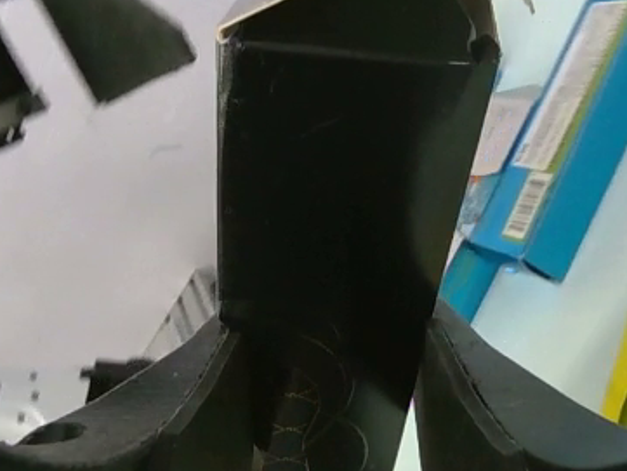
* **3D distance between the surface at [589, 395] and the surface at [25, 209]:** 63.4 centimeters
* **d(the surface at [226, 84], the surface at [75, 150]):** 71.7 centimeters
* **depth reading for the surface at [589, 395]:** 36.2 centimeters
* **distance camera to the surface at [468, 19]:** 9.4 centimeters
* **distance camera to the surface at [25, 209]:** 77.0 centimeters
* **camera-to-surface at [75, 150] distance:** 76.2 centimeters
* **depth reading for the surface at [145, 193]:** 80.9 centimeters
